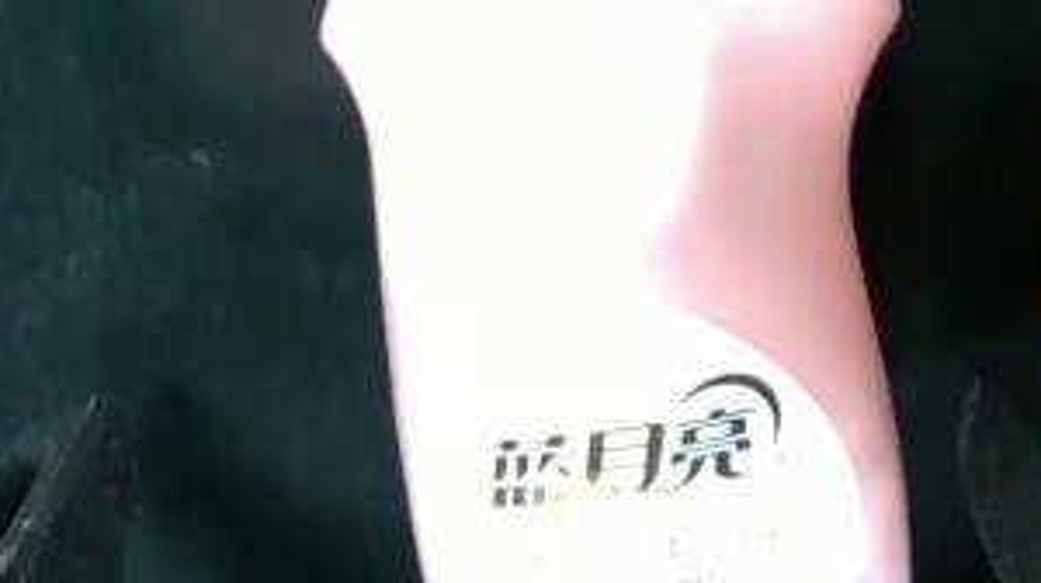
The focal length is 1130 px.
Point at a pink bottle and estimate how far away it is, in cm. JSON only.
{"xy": [633, 320], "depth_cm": 10.1}
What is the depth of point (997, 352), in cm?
13.2
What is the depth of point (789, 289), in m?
0.101
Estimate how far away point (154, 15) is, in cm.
11.5
